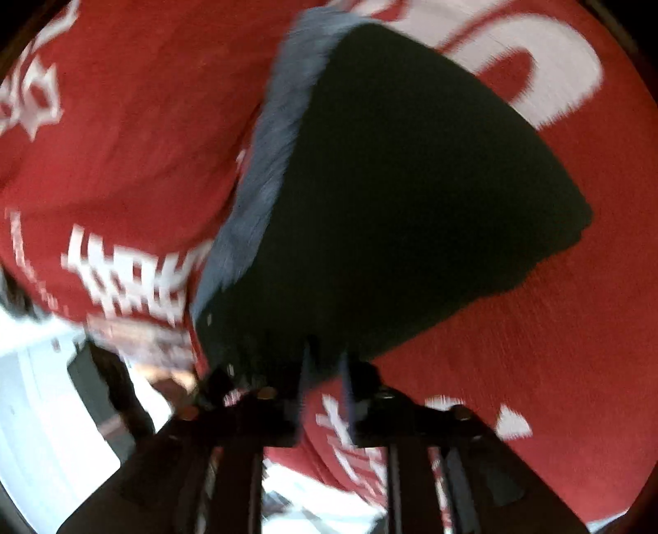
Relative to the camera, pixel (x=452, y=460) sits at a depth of 5.3 centimeters.
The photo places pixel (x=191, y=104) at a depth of 16.0 centimeters.
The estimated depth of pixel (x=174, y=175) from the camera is 23.4 centimeters.
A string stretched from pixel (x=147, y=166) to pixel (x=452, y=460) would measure 31.4 centimeters.
